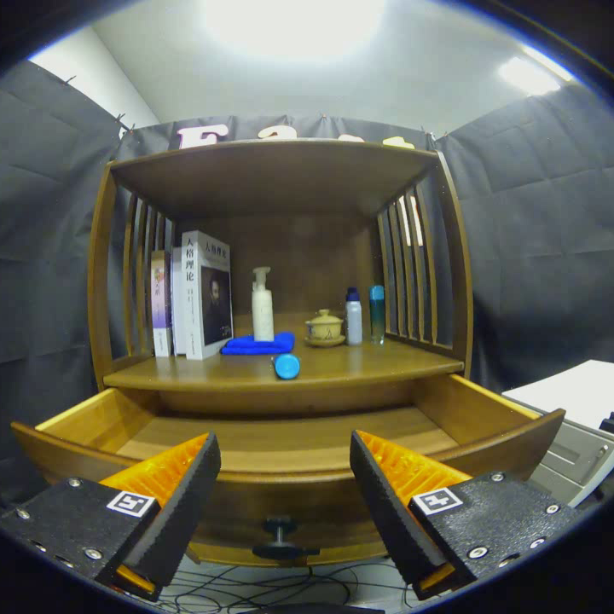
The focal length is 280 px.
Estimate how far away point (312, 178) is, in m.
0.469
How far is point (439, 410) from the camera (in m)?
0.366
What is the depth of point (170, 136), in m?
0.917
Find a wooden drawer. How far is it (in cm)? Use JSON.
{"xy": [284, 478], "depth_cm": 15.2}
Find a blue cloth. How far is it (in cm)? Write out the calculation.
Position in the image: (242, 346)
Endpoints: (224, 346), (295, 342)
Size in pixels = √((295 - 224)² + (346 - 342)²) = 71 px
Real size ≈ 13.9 cm
Distance = focal length · real size / size in pixels = 280 · 13.9 / 71 = 54.8 cm
